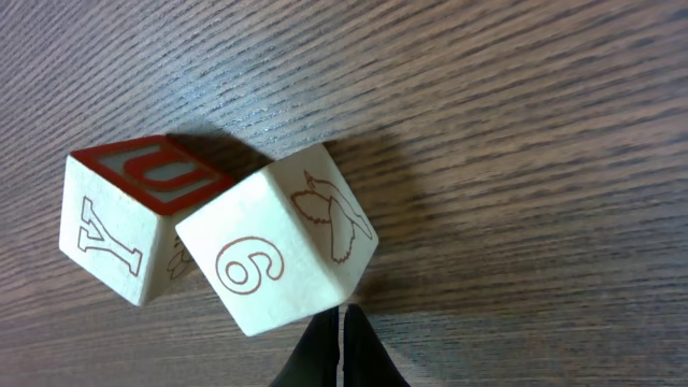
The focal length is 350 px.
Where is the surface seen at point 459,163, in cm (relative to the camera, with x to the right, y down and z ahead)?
(2.8, -0.7, 8.1)

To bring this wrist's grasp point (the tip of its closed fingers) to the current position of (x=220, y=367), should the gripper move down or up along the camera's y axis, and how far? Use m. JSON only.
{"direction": "down", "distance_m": 0.031}

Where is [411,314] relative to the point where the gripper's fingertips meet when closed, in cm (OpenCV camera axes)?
(2.0, -0.1, 0.2)

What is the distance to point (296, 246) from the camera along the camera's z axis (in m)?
0.066

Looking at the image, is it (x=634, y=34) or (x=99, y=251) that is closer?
(x=634, y=34)

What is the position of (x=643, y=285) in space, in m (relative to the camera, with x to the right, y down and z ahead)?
(0.066, 0.020, 0.076)

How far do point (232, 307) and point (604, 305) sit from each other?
0.085 m

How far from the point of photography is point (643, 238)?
0.239ft

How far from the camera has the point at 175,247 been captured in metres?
0.087

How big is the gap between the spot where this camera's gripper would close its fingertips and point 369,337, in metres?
0.024

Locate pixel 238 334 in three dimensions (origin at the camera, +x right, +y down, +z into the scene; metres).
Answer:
(-0.036, 0.050, 0.122)

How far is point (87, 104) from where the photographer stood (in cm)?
11.4

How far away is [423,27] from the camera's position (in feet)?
0.246

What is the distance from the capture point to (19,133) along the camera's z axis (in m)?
0.130

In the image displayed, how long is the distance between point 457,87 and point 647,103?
3.5 centimetres

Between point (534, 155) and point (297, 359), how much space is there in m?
0.064

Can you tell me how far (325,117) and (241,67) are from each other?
27 millimetres

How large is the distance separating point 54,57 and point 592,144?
0.155 m

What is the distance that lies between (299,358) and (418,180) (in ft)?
0.157

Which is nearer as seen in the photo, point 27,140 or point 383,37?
point 383,37

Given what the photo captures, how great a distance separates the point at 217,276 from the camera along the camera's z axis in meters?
0.075

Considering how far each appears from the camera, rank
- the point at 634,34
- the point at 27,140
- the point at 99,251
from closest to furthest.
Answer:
1. the point at 634,34
2. the point at 99,251
3. the point at 27,140

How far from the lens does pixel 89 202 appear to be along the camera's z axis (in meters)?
0.082

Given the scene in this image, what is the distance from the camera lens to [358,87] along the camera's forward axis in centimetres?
8.3

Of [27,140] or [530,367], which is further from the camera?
[27,140]

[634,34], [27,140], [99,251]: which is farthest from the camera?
[27,140]

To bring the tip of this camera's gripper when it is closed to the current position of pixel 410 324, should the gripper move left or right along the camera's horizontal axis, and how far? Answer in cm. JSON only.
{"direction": "right", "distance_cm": 2.0}
